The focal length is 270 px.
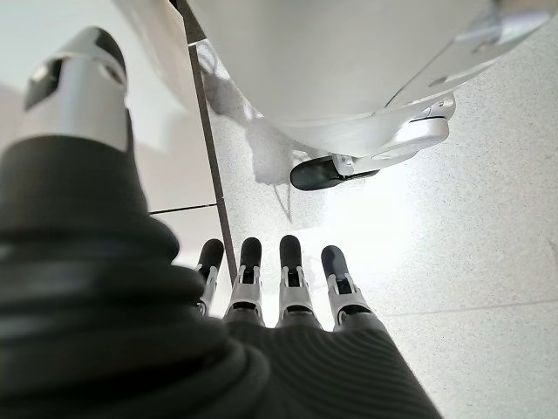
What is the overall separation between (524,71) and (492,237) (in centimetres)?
31.8

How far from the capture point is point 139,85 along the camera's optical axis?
395 millimetres

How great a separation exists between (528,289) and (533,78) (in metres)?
0.389

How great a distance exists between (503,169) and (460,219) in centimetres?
12.0

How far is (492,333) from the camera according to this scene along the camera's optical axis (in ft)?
1.674

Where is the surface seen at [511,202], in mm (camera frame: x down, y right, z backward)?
(16, 467, -516)

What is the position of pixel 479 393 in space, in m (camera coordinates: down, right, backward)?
(0.365, 0.404, -0.508)

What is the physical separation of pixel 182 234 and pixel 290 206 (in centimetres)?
25.2

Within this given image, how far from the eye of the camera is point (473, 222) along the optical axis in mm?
524

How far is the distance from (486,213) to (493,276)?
0.381 feet

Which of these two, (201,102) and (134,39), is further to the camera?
(201,102)

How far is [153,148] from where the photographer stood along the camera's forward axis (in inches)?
15.70

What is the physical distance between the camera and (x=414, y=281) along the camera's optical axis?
1.767ft

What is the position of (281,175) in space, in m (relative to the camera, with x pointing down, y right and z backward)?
(-0.042, 0.048, -0.600)

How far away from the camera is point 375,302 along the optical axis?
1.812 ft

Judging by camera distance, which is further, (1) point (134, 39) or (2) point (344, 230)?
(2) point (344, 230)

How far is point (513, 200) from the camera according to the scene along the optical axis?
516 millimetres

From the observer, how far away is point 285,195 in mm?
596

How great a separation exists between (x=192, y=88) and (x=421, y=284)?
0.597 meters

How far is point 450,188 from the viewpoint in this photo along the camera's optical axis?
533mm
